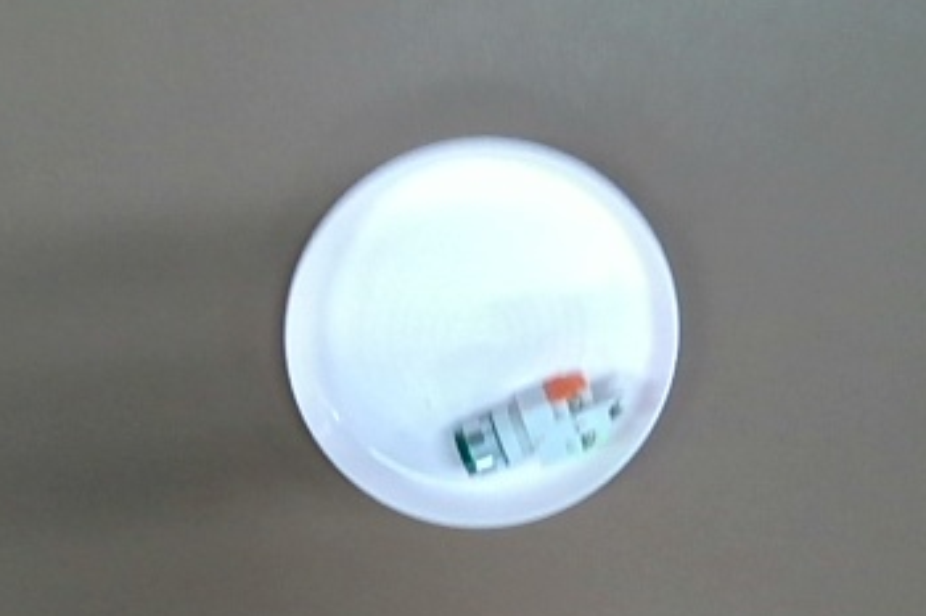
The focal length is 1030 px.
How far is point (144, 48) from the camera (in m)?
0.459
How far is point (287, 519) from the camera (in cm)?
53.0
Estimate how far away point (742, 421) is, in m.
0.507
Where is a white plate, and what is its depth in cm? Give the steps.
Location: (482, 268)
Edge pixels: (287, 333), (678, 333)
Apparent size = 678 - 287 = 391 px
Real size: about 18.5 cm
Depth = focal length * real size / apparent size = 1030 * 18.5 / 391 = 48.7 cm
